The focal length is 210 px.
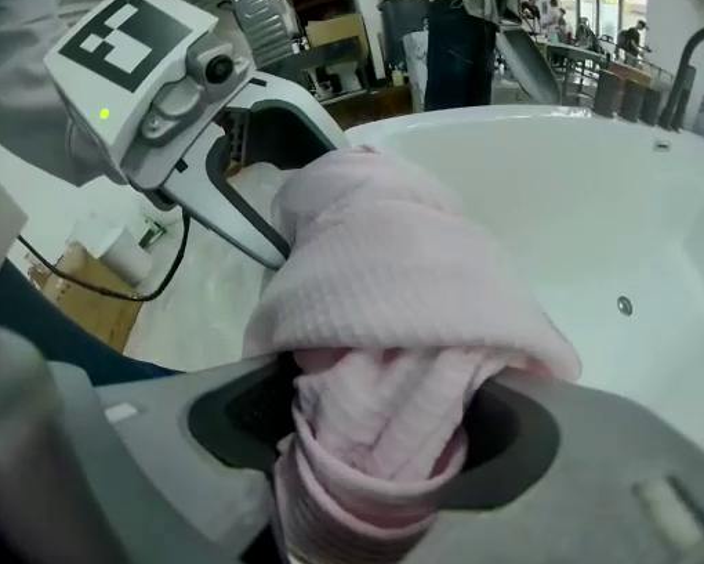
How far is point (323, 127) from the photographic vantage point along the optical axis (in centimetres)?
12.4

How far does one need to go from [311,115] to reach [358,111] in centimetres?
248.2

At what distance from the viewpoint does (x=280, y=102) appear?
0.107 metres

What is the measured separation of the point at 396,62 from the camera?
59.45 inches

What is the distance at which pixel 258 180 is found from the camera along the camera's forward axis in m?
1.694

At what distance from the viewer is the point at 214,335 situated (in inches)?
35.97

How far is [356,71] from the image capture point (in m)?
1.615

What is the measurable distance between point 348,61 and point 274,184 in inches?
50.34

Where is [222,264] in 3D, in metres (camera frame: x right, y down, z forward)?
(-0.769, -0.086, 1.148)

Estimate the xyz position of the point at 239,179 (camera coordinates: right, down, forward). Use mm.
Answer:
(-1189, -1029, 1875)

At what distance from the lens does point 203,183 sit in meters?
0.094

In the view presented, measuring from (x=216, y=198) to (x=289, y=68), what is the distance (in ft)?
6.730

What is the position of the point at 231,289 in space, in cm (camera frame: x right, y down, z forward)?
(-62.5, 5.1, 102.0)

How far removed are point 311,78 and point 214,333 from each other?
90.89 inches

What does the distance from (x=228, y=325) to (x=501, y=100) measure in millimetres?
3363

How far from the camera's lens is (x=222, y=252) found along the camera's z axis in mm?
1214

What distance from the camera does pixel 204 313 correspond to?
3.271 feet
